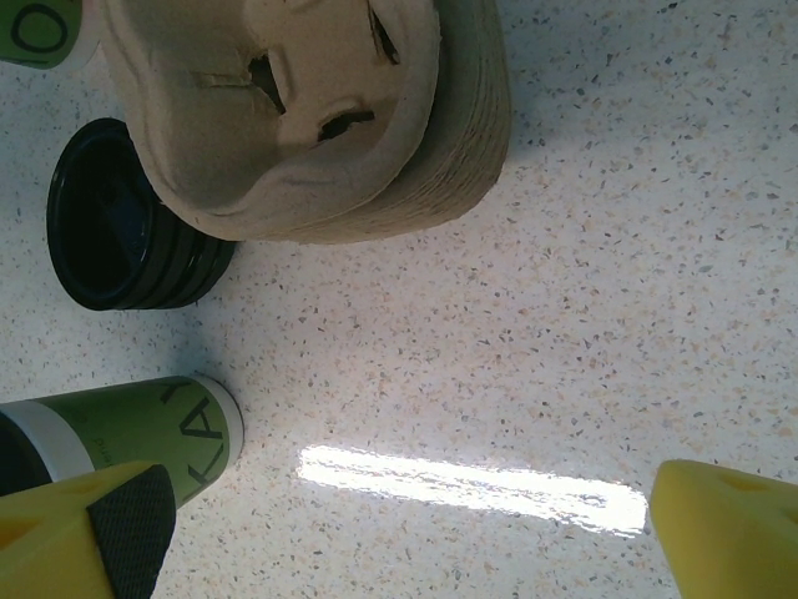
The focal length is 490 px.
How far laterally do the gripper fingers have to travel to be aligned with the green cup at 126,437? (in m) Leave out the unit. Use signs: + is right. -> -0.117
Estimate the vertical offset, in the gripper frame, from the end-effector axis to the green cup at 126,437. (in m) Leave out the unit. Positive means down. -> 0.068
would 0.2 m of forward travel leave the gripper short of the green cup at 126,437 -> nope
